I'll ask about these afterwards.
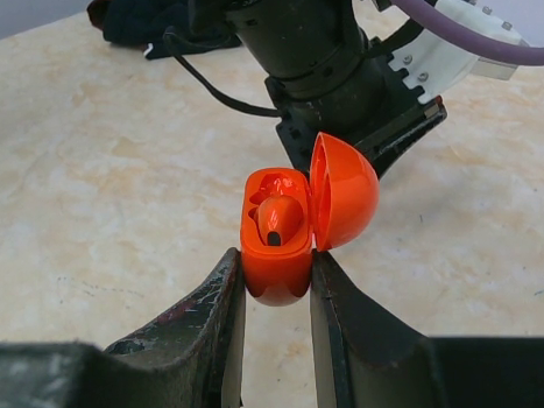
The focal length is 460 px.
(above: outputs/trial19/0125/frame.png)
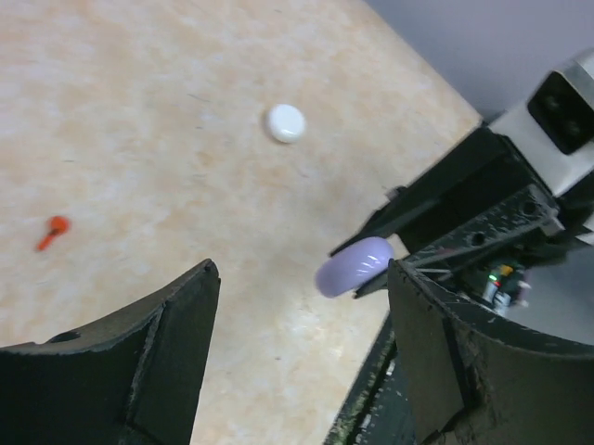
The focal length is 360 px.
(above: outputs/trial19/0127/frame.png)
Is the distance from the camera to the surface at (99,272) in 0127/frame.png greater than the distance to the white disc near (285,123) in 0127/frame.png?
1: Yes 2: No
2
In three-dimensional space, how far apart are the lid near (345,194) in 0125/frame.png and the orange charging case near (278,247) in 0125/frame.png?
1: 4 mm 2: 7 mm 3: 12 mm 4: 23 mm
4
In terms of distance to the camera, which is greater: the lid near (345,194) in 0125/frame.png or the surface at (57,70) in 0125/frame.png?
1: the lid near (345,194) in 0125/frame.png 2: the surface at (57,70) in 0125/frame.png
2
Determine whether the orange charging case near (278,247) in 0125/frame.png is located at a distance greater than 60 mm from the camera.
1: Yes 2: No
1
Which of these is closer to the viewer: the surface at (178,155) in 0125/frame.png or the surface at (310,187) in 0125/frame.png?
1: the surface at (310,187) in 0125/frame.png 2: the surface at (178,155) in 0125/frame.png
1
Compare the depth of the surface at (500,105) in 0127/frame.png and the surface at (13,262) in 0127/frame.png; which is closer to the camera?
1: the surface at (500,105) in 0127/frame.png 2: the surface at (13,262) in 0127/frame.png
2
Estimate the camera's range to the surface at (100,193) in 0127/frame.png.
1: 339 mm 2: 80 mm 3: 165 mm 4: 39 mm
1
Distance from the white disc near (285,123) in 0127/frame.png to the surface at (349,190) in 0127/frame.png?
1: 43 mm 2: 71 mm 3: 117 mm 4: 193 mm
3
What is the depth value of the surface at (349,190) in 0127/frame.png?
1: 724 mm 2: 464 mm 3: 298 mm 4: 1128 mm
2
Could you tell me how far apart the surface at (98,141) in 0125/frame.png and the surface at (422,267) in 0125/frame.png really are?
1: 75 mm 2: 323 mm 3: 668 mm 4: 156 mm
2
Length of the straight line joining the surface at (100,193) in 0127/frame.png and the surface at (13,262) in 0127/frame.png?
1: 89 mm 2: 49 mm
1
